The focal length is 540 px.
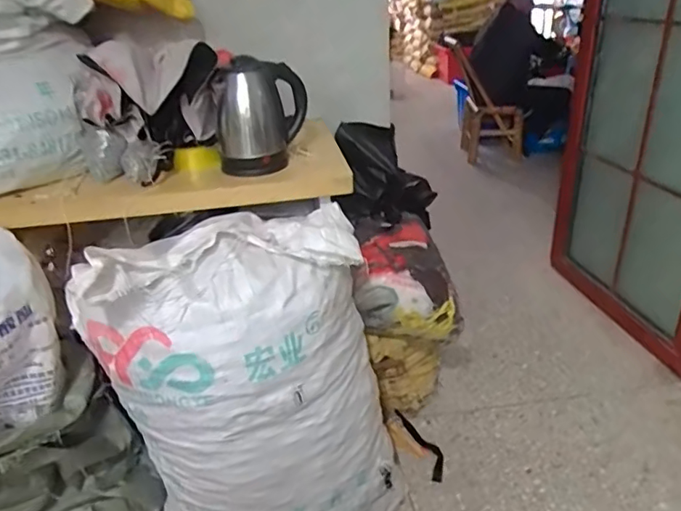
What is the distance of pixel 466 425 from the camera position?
154.6 cm

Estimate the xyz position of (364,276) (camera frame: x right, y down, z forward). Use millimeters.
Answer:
(56, 49, 1289)

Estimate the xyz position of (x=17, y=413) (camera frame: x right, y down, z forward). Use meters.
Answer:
(-0.596, 0.292, 0.999)

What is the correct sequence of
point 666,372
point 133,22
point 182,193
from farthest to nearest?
point 666,372 → point 133,22 → point 182,193

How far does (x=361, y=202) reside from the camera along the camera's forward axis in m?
1.491

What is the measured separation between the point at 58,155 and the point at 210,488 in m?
0.792

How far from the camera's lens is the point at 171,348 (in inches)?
35.92

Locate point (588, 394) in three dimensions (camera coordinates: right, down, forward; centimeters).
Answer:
(74.1, 41.6, 161.7)

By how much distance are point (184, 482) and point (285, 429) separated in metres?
0.235

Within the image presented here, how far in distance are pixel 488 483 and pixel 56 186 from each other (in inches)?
49.98

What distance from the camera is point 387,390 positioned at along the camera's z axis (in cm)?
159.0

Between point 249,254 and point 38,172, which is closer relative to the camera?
point 249,254

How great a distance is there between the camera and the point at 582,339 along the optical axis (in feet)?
6.110

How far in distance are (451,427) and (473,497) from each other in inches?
9.26

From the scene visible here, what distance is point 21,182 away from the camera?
117.6cm

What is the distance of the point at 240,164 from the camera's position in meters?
1.191

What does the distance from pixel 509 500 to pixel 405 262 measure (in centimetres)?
63.1

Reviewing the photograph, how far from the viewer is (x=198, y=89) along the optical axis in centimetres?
116.1

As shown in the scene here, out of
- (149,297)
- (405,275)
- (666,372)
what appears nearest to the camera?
(149,297)

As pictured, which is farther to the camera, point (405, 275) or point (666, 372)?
point (666, 372)

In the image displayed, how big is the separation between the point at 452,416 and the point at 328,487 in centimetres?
61.8

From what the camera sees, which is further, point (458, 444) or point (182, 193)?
point (458, 444)

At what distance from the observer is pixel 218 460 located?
98.3cm
